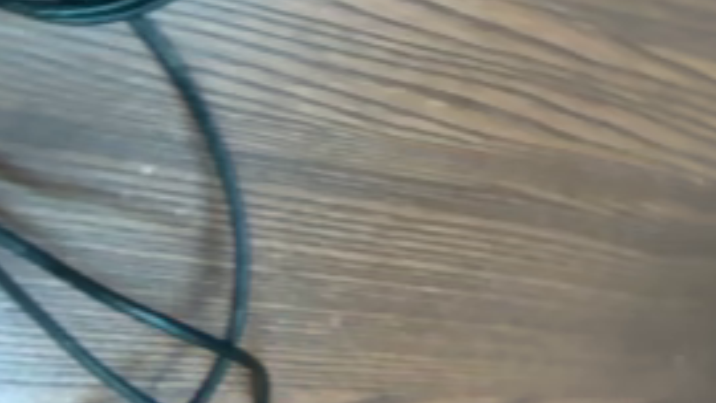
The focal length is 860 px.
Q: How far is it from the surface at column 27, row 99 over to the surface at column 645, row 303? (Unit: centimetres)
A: 29.2
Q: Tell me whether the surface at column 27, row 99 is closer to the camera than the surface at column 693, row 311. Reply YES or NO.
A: YES
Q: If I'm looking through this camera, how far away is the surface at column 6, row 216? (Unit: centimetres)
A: 26.8
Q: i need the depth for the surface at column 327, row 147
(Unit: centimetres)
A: 31.2
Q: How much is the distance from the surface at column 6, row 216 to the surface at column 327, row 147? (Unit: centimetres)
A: 11.1
